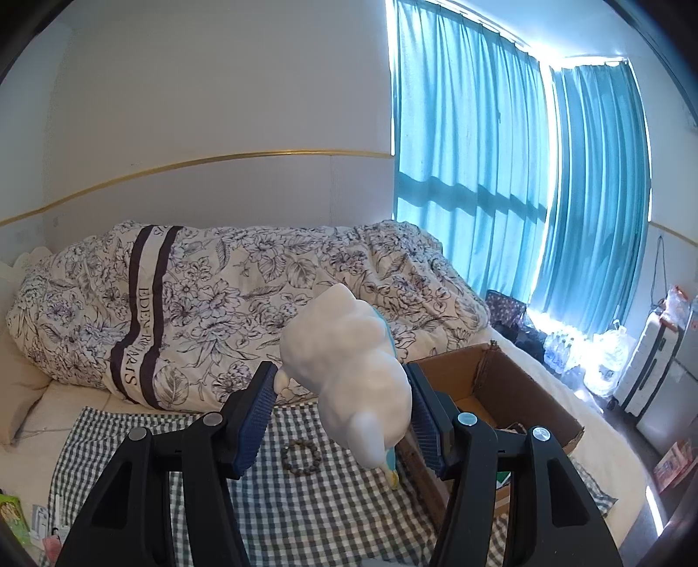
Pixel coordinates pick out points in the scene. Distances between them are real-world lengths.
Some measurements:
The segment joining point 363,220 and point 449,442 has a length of 133.1 cm.
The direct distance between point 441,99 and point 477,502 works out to 177.4 cm.
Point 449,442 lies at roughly 6.8 cm from the camera.
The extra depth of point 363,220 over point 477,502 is 127.8 cm.
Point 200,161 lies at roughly 100.1 cm from the camera.
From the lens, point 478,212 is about 154.8 cm away.
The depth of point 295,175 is 114.7 cm.
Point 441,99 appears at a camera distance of 118.0 cm.
